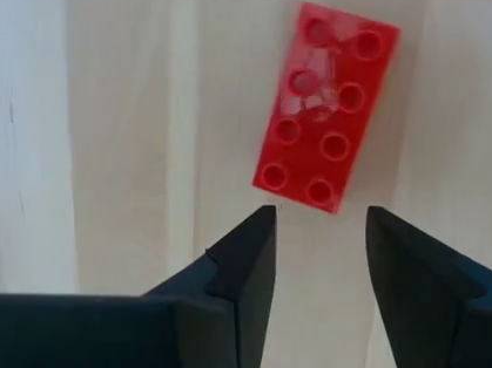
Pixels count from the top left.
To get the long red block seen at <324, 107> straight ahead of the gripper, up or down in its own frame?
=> Up
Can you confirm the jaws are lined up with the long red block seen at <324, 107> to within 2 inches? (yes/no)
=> Yes
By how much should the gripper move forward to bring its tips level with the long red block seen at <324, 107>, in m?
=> 0.018 meters
